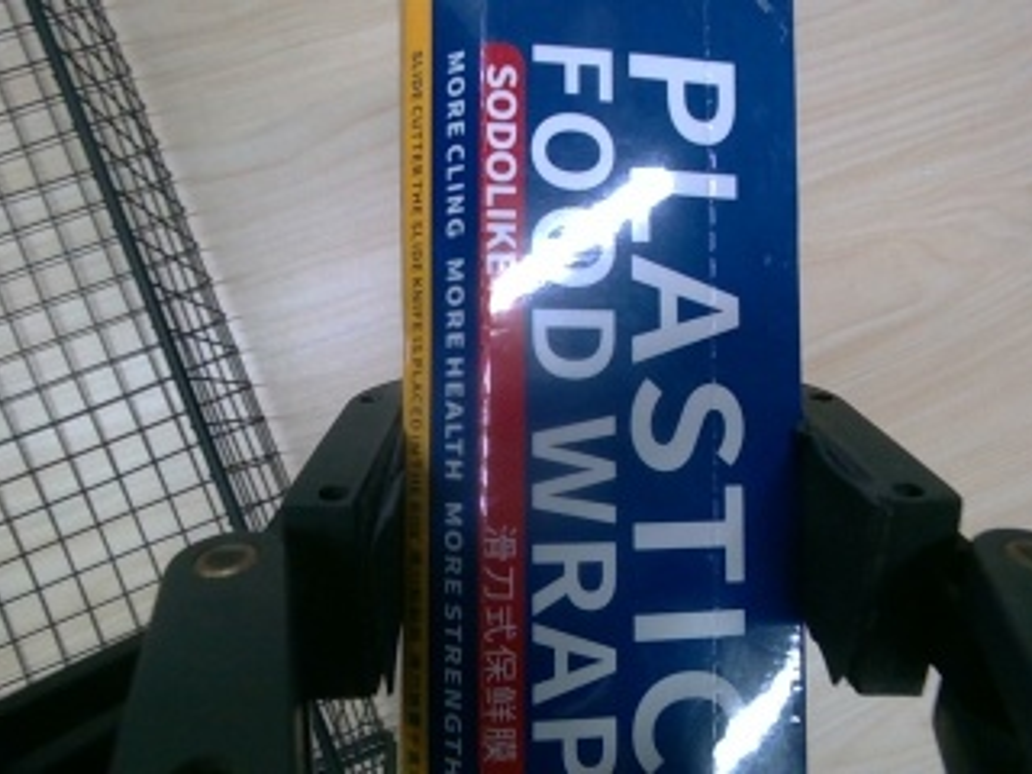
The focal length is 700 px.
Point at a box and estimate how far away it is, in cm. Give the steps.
Position in the image: (604, 636)
Opposite edges: (407, 386), (798, 386)
Apparent size = 798 - 407 = 391 px
Real size: about 4.9 cm
Distance from the camera = focal length * real size / apparent size = 700 * 4.9 / 391 = 8.8 cm
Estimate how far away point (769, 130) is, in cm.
9.2
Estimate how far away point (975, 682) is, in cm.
6.6
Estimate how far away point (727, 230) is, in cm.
9.0
